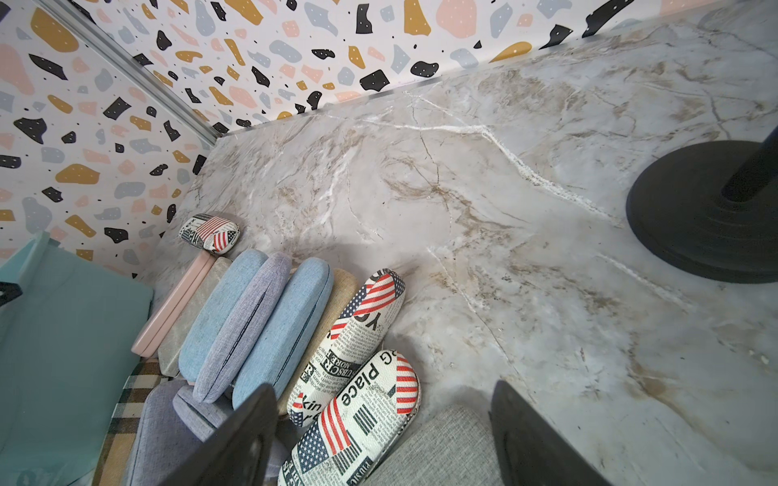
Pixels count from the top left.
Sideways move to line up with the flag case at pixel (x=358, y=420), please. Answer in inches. 0.9in to the left
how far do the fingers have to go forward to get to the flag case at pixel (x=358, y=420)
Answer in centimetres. Approx. 8.2cm
